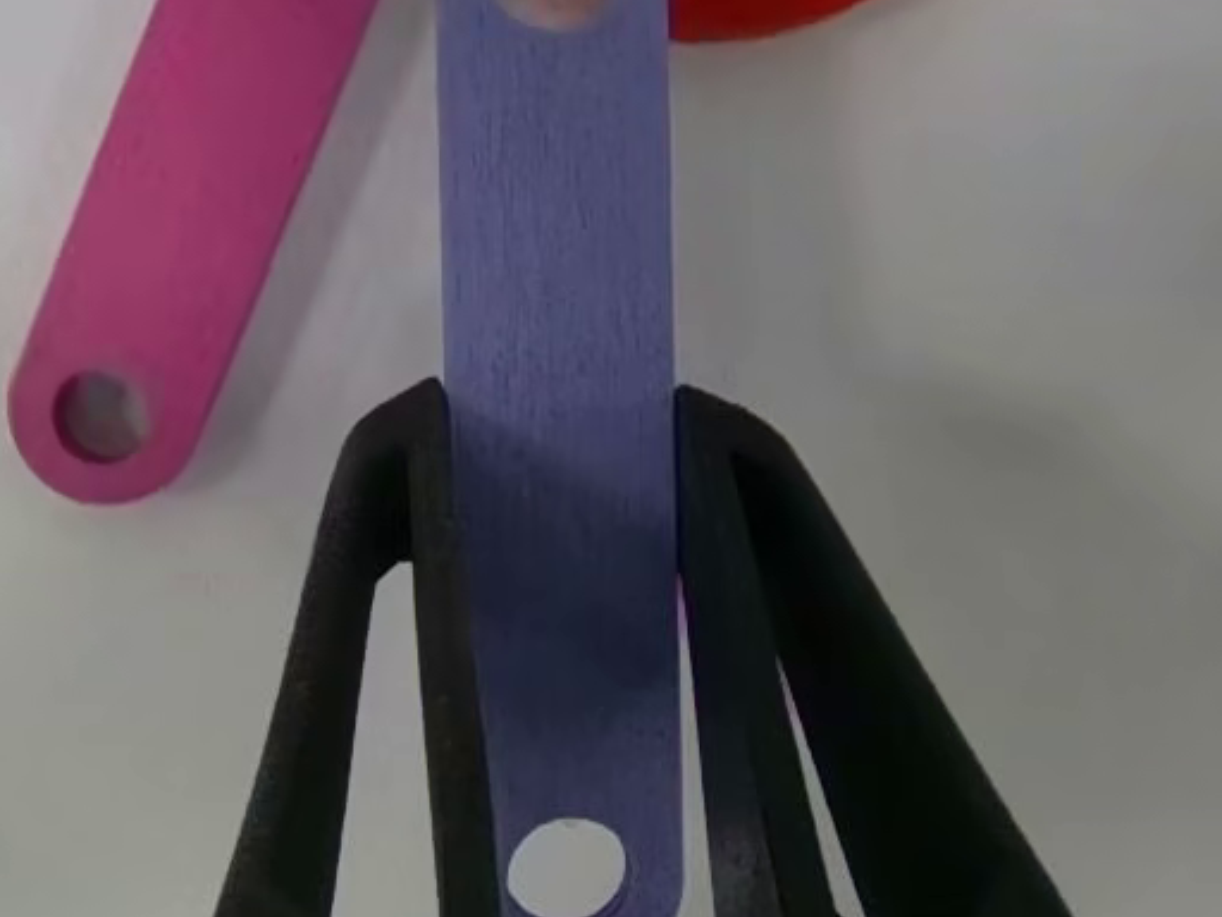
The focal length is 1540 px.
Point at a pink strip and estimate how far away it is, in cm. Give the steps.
Position in the image: (256, 63)
Opposite edges: (148, 19), (338, 95)
Size in pixels = √((338 - 148)² + (95 - 19)²) = 205 px
True size ≈ 1.8 cm
Depth = focal length × true size / size in pixels = 1540 × 1.8 / 205 = 13.5 cm
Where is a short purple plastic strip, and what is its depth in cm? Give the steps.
Position in the image: (557, 256)
Opposite edges: (452, 423), (672, 419)
Size in pixels = √((672 - 452)² + (423 - 419)²) = 220 px
True size ≈ 1.7 cm
Depth = focal length × true size / size in pixels = 1540 × 1.7 / 220 = 11.9 cm
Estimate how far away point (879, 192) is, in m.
0.148
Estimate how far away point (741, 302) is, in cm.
14.9
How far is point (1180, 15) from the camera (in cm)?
14.7
